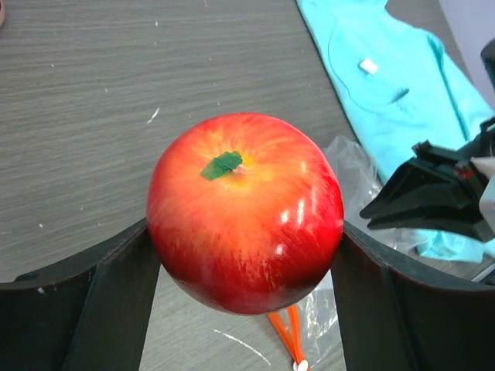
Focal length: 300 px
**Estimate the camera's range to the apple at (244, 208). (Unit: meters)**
About 0.098 m from the camera.

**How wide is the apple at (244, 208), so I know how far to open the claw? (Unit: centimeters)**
The apple at (244, 208): about 7.2 cm.

